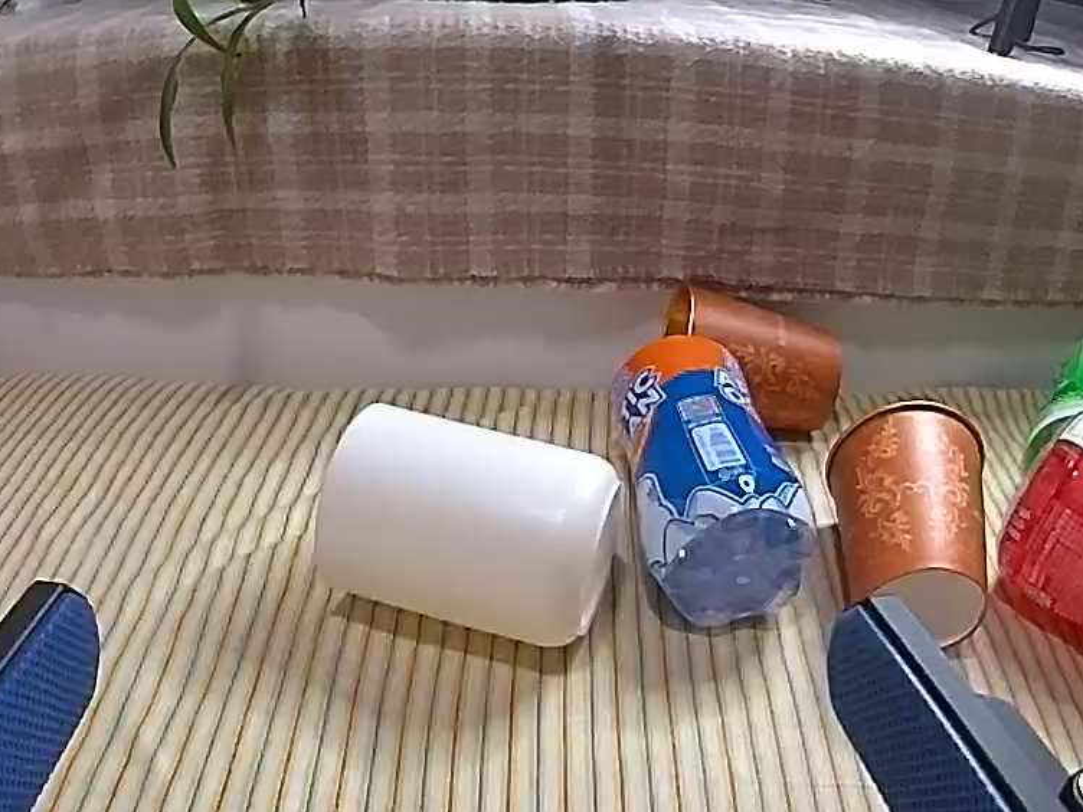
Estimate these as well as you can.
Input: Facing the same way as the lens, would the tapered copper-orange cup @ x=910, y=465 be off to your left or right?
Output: right
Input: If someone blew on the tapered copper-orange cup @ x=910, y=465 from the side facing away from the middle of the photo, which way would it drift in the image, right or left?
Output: left
